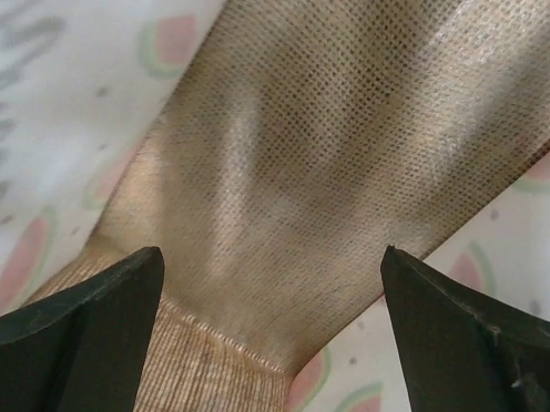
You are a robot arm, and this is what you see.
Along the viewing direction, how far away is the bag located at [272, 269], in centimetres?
18.1 centimetres
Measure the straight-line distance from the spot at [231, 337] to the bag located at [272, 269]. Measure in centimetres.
4.6 centimetres
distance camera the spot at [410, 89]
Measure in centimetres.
13.7 centimetres
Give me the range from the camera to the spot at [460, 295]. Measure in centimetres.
9.9 centimetres
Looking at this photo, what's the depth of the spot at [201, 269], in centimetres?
18.6 centimetres
